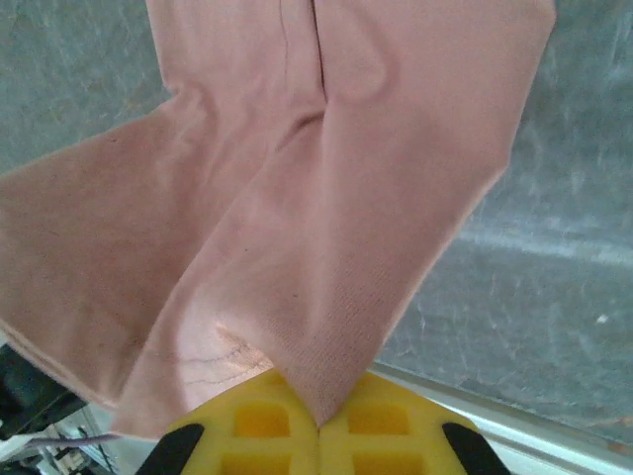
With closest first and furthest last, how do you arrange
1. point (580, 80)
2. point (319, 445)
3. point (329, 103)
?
point (319, 445)
point (580, 80)
point (329, 103)

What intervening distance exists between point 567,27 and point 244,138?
0.171 meters

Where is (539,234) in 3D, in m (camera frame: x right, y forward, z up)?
(0.108, 0.189, 0.000)

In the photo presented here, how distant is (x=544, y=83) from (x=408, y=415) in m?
0.157

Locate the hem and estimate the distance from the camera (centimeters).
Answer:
(317, 421), 6.5 centimeters

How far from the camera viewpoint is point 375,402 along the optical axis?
7.1 cm

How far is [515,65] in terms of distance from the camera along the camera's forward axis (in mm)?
162

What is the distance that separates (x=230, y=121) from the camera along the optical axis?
9.66 inches

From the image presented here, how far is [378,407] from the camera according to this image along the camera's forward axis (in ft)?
0.233

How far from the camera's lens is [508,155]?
0.178 meters

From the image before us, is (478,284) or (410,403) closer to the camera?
(410,403)

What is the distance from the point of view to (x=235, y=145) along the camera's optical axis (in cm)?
24.2

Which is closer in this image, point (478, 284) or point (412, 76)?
point (412, 76)

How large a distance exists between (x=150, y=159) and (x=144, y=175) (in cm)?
1.2

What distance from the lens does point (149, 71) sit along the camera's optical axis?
286 millimetres

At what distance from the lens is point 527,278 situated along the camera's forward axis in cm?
20.1

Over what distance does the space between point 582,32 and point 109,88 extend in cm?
32.9

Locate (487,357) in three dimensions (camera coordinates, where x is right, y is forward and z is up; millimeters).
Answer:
(101, 234, -75)
